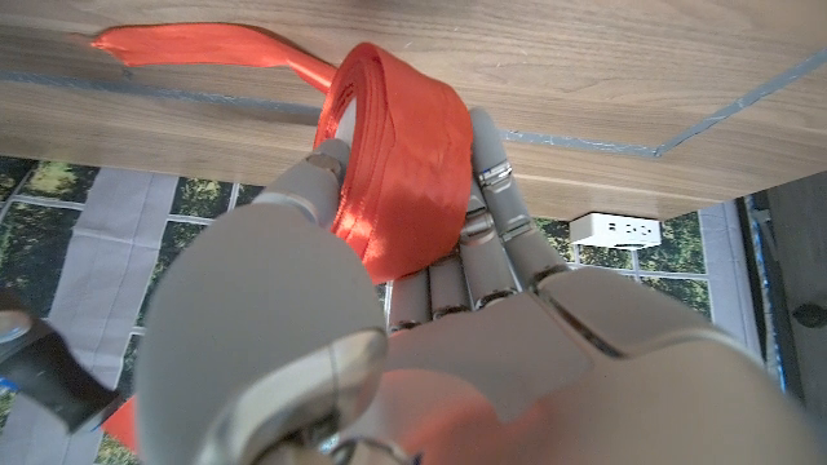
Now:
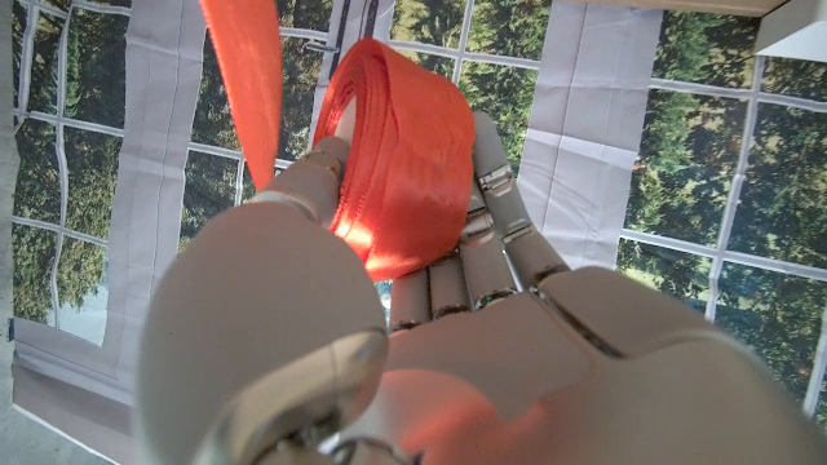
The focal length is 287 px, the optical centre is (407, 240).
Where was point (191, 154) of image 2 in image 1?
[135, 339]
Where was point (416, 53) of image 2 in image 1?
hidden
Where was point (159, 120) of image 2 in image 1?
[98, 306]
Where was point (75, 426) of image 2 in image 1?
out of view
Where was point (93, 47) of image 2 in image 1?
[29, 238]
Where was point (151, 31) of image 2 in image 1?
[105, 223]
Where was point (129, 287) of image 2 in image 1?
out of view
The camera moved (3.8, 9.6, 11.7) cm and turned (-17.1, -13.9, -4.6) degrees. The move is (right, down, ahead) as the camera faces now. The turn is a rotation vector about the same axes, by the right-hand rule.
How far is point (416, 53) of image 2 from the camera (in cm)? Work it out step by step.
In image 1: hidden, so can't triangulate
Depth by eye ≈ 44.2 cm
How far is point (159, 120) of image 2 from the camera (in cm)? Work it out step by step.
In image 1: (98, 306)
Lens distortion: small, but non-square pixels can throw off triangulation
Depth by eye ≈ 52.9 cm
